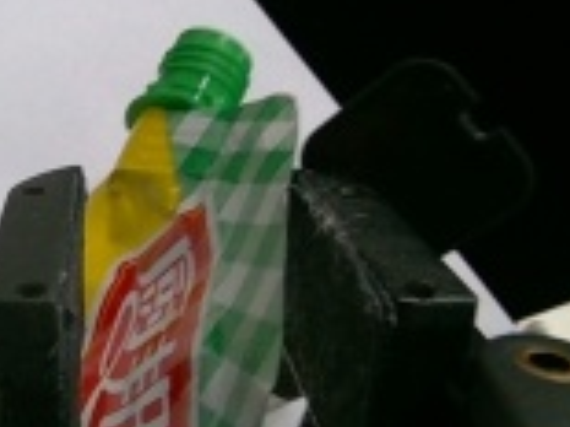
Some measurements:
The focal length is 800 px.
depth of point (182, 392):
10.4 cm
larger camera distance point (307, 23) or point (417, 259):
point (307, 23)
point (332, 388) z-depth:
9.1 cm
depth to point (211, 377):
10.6 cm
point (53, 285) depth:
7.6 cm
